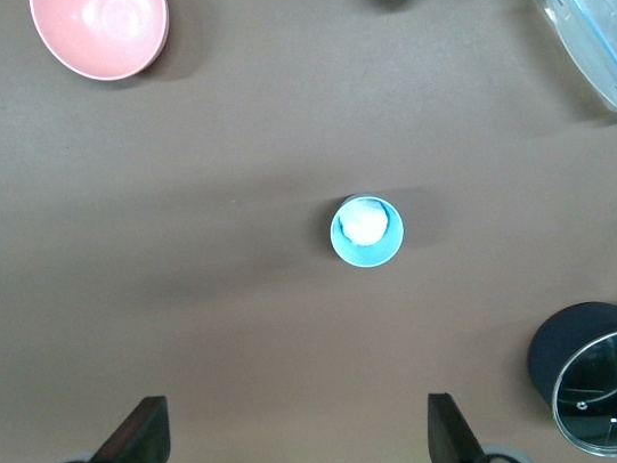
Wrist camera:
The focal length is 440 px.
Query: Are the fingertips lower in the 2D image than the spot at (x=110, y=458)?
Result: No.
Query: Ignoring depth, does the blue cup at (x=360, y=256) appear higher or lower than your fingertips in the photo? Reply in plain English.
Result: The blue cup at (x=360, y=256) is higher in the photo.
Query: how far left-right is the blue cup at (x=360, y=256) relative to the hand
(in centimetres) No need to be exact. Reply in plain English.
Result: The side offset from the fingertips to the blue cup at (x=360, y=256) works out to 5 centimetres to the right.
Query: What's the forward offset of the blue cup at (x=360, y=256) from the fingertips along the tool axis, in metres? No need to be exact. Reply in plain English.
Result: The forward offset of the blue cup at (x=360, y=256) from the gripper's fingertips along the gripper's pointing direction is 0.37 metres.
